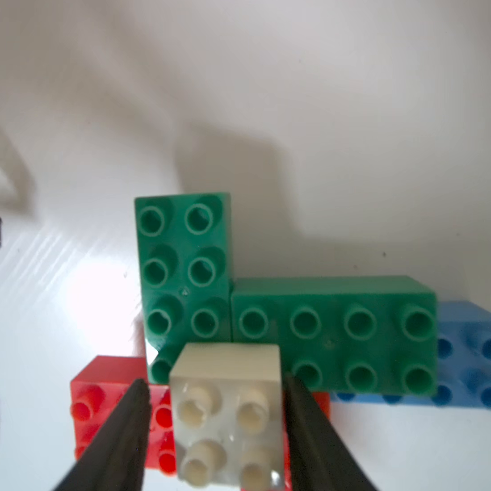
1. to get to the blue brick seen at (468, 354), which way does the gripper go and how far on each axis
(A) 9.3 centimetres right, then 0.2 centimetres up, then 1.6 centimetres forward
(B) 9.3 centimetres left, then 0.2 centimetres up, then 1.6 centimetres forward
(A)
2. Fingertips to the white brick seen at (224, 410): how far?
1.5 centimetres
